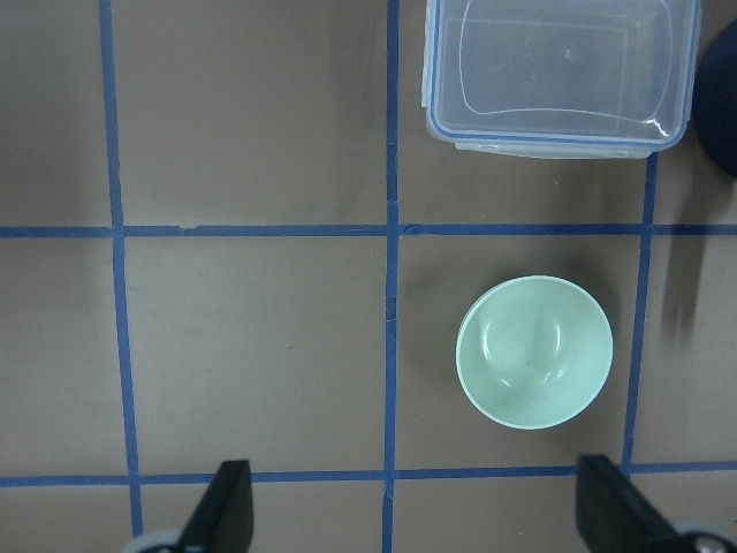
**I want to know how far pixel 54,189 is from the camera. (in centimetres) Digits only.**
46.5

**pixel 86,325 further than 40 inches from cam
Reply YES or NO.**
NO.

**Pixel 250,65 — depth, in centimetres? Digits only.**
45.8

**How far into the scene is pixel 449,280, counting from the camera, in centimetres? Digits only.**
49.6

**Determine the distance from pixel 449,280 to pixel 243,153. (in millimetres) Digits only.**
218

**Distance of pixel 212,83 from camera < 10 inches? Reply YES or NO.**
NO.

